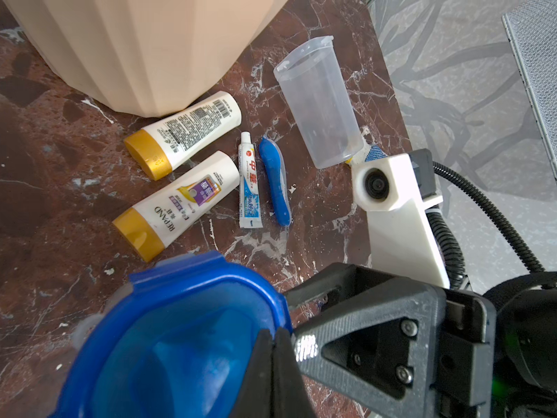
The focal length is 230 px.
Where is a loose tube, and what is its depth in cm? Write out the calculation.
Pixel: (249, 185)
Opposite edges: (241, 133), (251, 228)
Apparent size = √((251 − 241)² + (228 − 133)²) = 96 px
Actual size ≈ 10.6 cm
Distance = focal length × actual size ÷ apparent size = 230 × 10.6 ÷ 96 = 25.4 cm
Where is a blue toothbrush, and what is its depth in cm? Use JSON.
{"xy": [276, 185], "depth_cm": 29.1}
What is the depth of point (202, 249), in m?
0.24
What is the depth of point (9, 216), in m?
0.17
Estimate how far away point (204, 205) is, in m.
0.23
